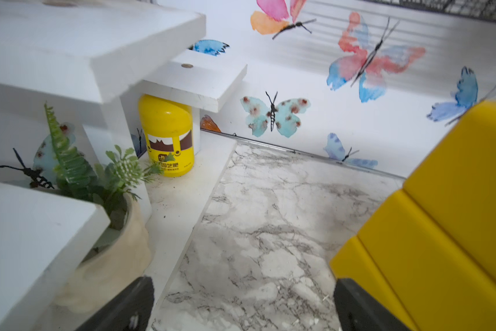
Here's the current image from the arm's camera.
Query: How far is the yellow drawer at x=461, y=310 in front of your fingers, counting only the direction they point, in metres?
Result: 0.021 m.
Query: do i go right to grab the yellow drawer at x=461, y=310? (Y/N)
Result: Y.
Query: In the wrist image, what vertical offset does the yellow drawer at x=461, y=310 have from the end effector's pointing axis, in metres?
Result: Down: 0.054 m.
